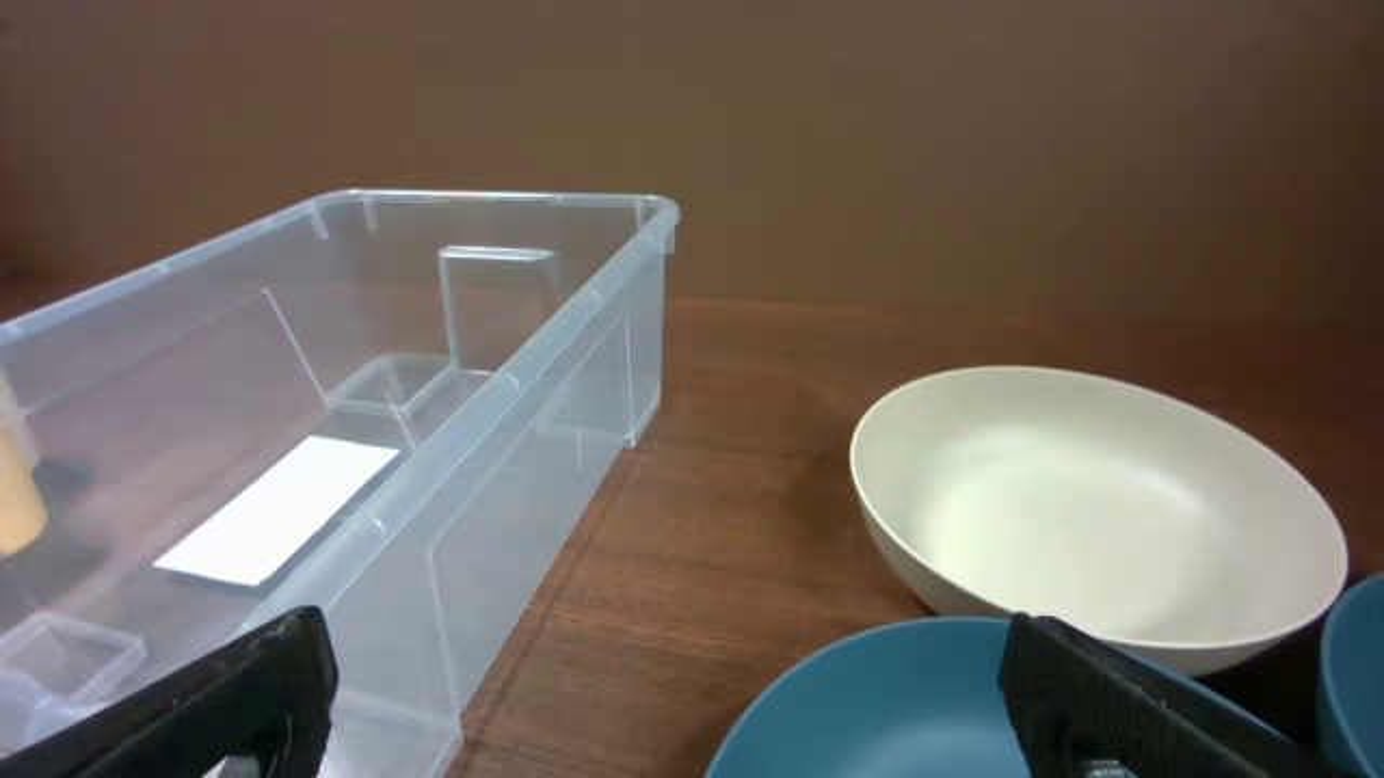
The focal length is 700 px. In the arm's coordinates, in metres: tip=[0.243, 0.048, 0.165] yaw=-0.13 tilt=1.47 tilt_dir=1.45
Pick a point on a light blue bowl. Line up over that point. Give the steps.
Light blue bowl: pixel (1343, 647)
Going straight down, the gripper lands: below the picture
Gap right in the picture ~ 0.227 m
Gap up in the picture ~ 0.104 m
Picture right, in the arm's axes = (cos(yaw), sin(yaw)) = (cos(-0.13), sin(-0.13)) = (0.992, -0.130)
Picture up, in the arm's axes = (-sin(yaw), cos(yaw)) = (0.130, 0.992)
Move = gap right * picture right + gap up * picture up = 0.227 * (0.992, -0.130) + 0.104 * (0.130, 0.992) = (0.239, 0.074) m
Goal = tip + move = (0.243, 0.048) + (0.239, 0.074) = (0.482, 0.122) m
Length of the move = sqrt(0.239**2 + 0.074**2) = 0.250 m
Lined up already (within 0.02 m)? 0.250 >= 0.02, so no
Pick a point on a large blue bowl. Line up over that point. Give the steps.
Large blue bowl: pixel (887, 705)
Going straight down, the gripper lands: below the picture
Gap right in the picture ~ 0.066 m
Gap up in the picture ~ 0.096 m
Picture right, in the arm's axes = (cos(yaw), sin(yaw)) = (cos(-0.13), sin(-0.13)) = (0.992, -0.130)
Picture up, in the arm's axes = (-sin(yaw), cos(yaw)) = (0.130, 0.992)
Move = gap right * picture right + gap up * picture up = 0.066 * (0.992, -0.130) + 0.096 * (0.130, 0.992) = (0.078, 0.087) m
Goal = tip + move = (0.243, 0.048) + (0.078, 0.087) = (0.321, 0.135) m
Length of the move = sqrt(0.078**2 + 0.087**2) = 0.117 m
Lined up already (within 0.02 m)? 0.117 >= 0.02, so no
